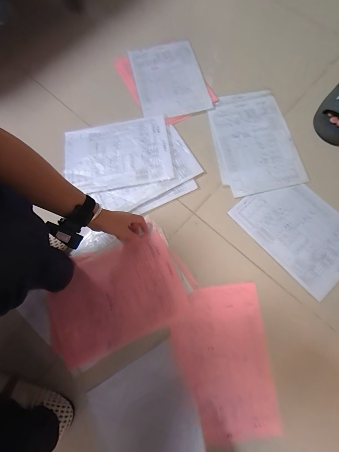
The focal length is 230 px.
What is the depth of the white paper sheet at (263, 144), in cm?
66.4
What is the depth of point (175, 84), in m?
0.721
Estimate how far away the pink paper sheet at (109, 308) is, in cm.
53.5
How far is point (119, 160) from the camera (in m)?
0.650
